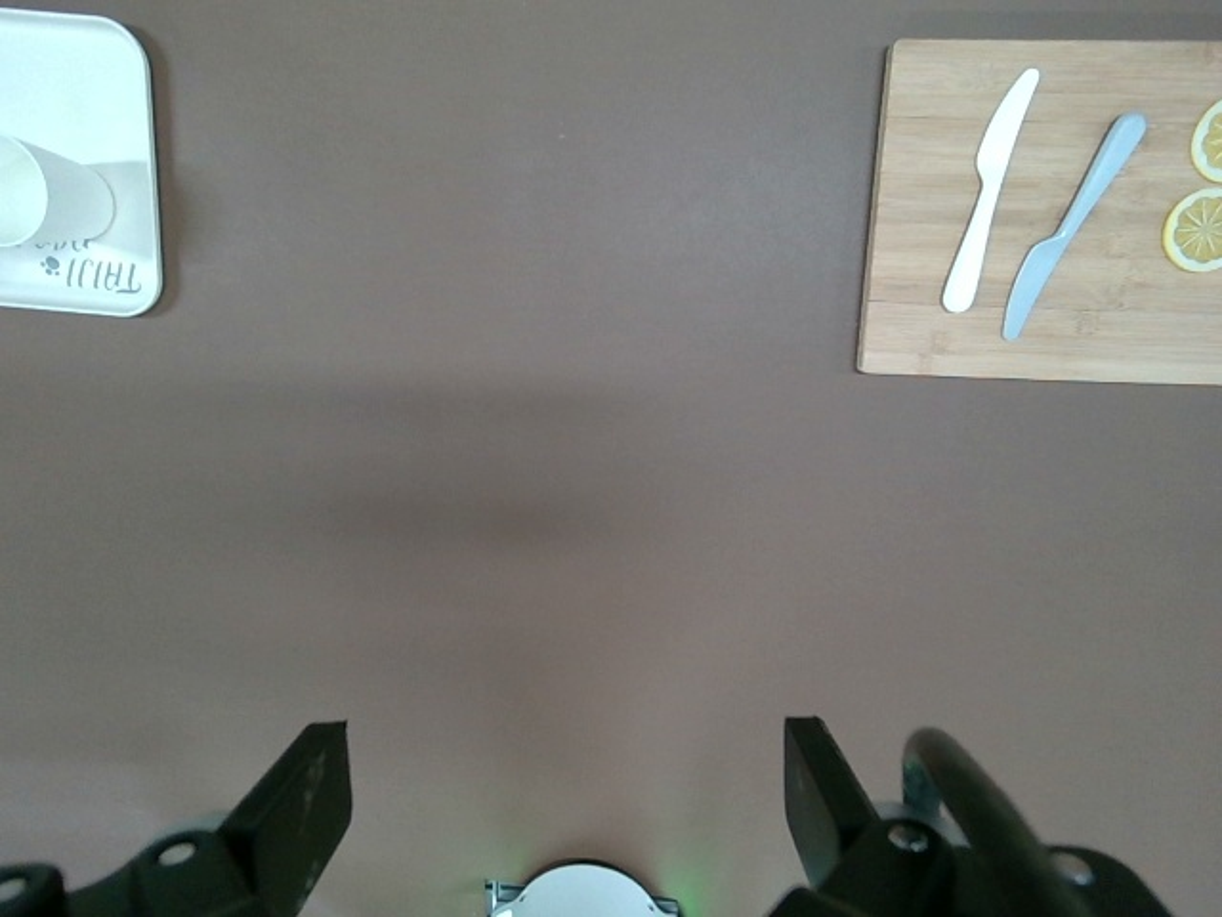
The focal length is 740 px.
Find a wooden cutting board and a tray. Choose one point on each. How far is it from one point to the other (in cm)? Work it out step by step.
Wooden cutting board: pixel (1041, 211), depth ~ 54.8 cm
Tray: pixel (115, 77), depth ~ 56.3 cm
Gap in the image plane ~ 71.1 cm
Depth gap = 56.3 - 54.8 = 1.5 cm
Distance = sqrt(gap in the image plane**2 + depth gap**2) = sqrt(71.1**2 + 1.5**2) = 71.1 cm
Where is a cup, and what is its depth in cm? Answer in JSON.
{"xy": [39, 190], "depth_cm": 51.0}
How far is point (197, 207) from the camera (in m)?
0.587
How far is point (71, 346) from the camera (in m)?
0.618
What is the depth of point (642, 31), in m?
0.541
